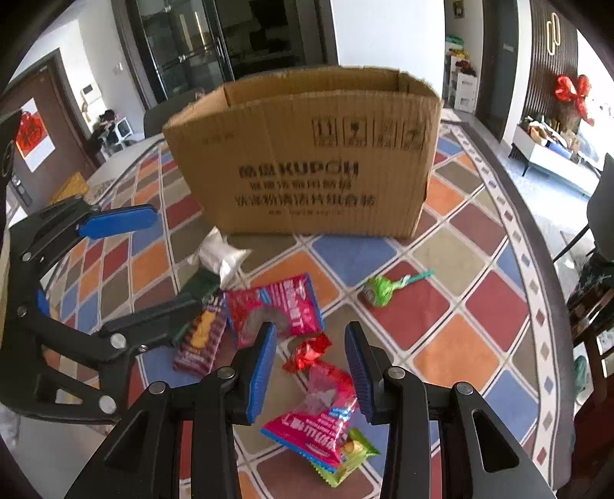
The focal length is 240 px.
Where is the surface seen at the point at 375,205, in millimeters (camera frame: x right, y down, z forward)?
(58, -53, 201)

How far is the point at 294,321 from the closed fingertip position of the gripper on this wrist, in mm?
60

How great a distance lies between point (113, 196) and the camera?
1.440 ft

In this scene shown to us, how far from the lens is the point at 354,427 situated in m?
0.138

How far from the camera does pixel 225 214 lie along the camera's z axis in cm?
23.9

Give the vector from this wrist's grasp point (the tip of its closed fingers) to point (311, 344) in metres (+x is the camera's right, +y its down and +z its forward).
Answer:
(0.000, 0.024, 0.043)

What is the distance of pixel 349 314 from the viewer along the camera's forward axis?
0.650 ft

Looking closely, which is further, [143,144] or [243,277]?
[143,144]

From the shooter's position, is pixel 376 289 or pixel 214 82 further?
pixel 214 82

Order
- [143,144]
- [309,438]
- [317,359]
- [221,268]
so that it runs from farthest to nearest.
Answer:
[143,144] > [221,268] > [317,359] > [309,438]

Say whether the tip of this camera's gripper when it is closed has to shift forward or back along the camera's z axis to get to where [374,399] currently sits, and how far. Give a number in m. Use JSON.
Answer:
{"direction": "back", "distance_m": 0.061}

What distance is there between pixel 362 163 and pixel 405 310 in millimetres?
128

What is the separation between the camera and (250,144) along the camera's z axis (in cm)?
16.5

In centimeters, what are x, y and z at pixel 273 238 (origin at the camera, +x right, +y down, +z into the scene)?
(-4.1, -2.9, 26.1)

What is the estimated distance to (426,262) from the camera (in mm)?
217

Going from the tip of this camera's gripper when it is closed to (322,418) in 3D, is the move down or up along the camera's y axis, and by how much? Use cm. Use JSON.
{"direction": "down", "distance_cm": 6.3}

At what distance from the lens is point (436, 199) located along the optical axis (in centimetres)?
26.7

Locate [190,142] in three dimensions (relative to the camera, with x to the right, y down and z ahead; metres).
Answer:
(-0.103, -0.105, 0.164)

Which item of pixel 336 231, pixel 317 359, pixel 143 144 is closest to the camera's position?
pixel 317 359

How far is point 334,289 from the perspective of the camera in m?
0.214

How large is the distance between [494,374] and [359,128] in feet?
0.744

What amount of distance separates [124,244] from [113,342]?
1.105ft

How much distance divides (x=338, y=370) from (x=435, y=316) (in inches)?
3.90

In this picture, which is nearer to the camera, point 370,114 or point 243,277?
point 370,114

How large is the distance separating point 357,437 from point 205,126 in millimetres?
259

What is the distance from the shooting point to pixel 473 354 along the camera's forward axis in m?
0.158

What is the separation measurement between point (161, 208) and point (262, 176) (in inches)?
10.40
